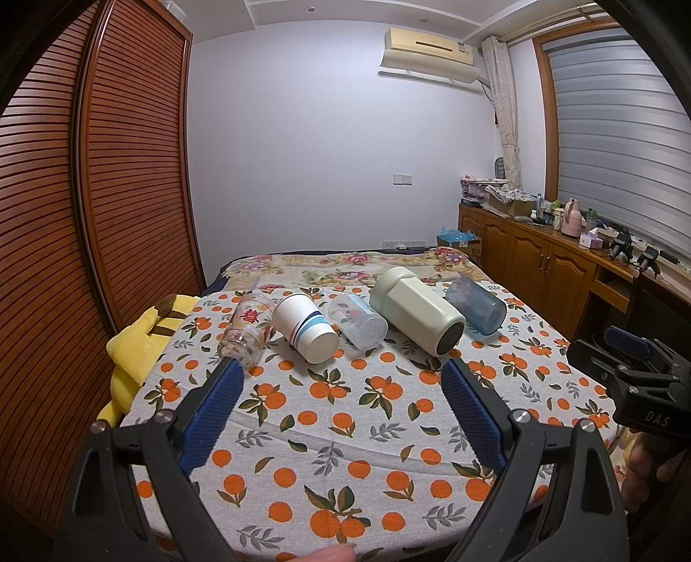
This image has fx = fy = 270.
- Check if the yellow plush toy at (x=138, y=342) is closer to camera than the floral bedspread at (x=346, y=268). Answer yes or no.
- Yes.
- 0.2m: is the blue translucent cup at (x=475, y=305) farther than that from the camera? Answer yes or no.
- Yes.
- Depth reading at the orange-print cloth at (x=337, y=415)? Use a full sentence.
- Along the camera's viewing axis, the orange-print cloth at (x=337, y=415) is 0.26m out.
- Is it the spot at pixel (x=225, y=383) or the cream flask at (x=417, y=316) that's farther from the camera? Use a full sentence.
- Between the spot at pixel (x=225, y=383) and the cream flask at (x=417, y=316), the object deeper in the scene is the cream flask at (x=417, y=316).
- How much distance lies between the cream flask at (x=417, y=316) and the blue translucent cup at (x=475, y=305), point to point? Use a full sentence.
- Taking depth into account, the cream flask at (x=417, y=316) and the blue translucent cup at (x=475, y=305) are 0.12m apart.
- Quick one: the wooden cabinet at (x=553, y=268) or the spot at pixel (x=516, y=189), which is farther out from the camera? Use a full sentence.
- Of the spot at pixel (x=516, y=189) and the wooden cabinet at (x=553, y=268), the one sitting further away is the spot at pixel (x=516, y=189).
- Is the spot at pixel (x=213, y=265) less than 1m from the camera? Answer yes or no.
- No.
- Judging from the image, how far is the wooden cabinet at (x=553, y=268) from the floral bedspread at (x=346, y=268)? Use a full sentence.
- As the crow flies, the wooden cabinet at (x=553, y=268) to the floral bedspread at (x=346, y=268) is 1.26m.
